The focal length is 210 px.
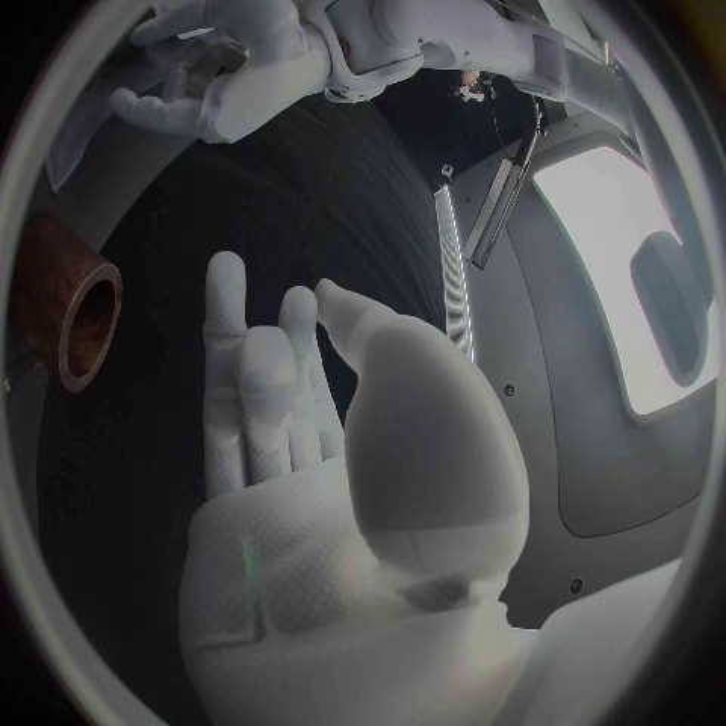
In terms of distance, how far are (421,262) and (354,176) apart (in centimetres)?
75.9

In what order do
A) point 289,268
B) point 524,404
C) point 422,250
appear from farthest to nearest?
1. point 422,250
2. point 524,404
3. point 289,268

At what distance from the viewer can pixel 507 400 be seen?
1.158 m

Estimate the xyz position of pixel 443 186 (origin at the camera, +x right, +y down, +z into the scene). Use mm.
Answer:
(1213, -1959, 2290)

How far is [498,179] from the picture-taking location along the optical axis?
18.86 inches

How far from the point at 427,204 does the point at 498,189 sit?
1890 mm

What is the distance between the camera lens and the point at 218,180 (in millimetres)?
519

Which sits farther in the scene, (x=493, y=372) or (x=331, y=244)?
(x=493, y=372)

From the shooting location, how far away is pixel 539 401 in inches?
38.58

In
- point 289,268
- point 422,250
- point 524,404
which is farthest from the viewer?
point 422,250

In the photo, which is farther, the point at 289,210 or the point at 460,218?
the point at 460,218

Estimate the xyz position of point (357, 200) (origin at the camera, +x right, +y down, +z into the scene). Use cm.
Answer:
(0.6, -77.3, 107.2)

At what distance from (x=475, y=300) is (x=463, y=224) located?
2.945 ft

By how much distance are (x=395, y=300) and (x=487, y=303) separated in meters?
0.936

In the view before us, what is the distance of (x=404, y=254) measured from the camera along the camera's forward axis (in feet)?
4.441

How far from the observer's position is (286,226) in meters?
0.710

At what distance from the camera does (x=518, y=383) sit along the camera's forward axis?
1.126m

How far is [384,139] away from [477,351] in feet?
6.261

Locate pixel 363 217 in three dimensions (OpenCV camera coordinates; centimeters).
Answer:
(4.2, -68.5, 108.6)

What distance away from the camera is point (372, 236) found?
3.652 feet

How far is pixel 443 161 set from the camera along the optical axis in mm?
2069

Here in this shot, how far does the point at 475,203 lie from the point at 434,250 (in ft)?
2.608
